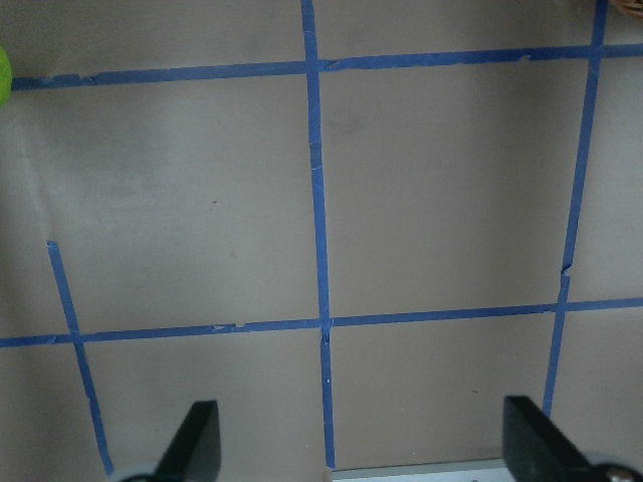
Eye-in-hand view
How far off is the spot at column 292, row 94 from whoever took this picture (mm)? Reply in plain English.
The camera sees the spot at column 292, row 94 at a depth of 390 mm.
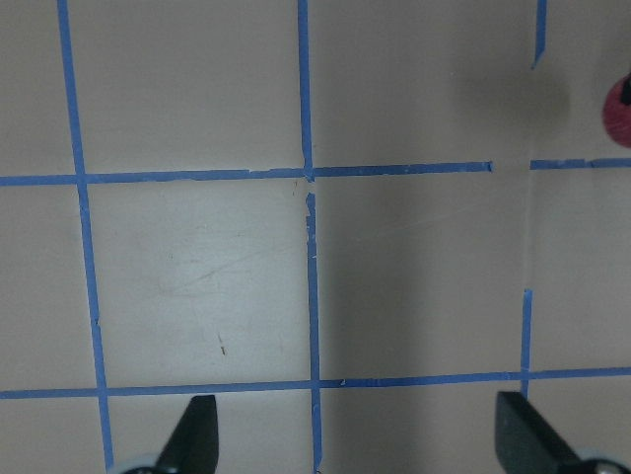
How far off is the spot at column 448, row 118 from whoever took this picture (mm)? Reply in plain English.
The camera sees the spot at column 448, row 118 at a depth of 477 mm.
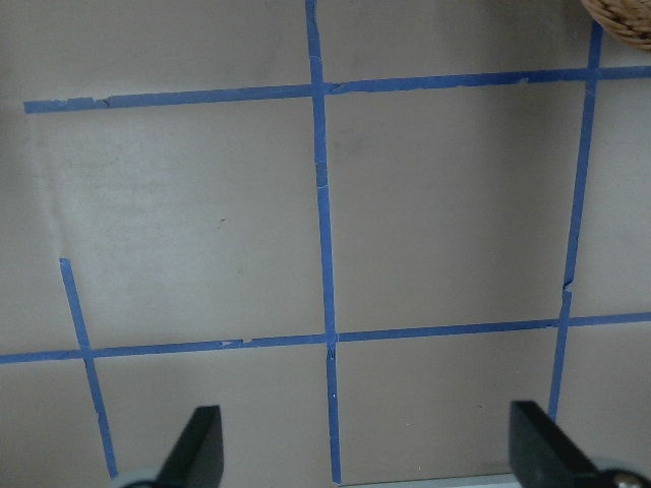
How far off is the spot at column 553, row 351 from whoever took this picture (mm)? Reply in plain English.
The camera sees the spot at column 553, row 351 at a depth of 492 mm.
